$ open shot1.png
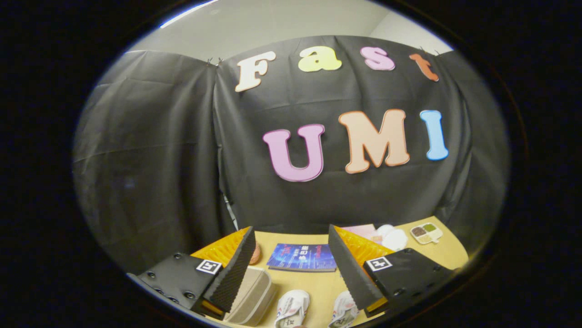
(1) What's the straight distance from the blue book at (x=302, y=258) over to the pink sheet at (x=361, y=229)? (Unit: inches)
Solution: about 10.5 inches
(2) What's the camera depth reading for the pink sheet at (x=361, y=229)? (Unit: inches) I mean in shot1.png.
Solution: about 20.6 inches
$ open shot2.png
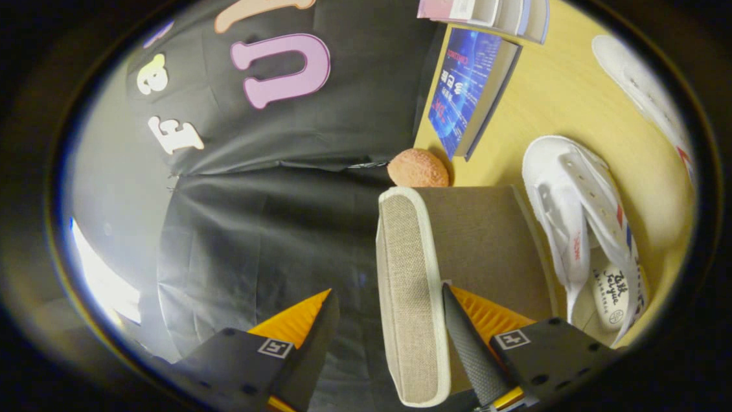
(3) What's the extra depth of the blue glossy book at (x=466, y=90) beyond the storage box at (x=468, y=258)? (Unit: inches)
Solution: about 3.9 inches
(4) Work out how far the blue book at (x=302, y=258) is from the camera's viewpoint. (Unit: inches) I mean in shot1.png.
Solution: about 18.6 inches
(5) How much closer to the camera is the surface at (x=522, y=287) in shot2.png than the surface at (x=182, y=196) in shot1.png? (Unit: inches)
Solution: 16.3 inches
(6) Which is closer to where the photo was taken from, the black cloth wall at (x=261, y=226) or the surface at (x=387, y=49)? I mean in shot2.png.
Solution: the surface at (x=387, y=49)
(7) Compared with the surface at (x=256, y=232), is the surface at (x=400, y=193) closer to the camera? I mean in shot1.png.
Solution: yes
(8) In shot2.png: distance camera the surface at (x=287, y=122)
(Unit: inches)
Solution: about 26.8 inches
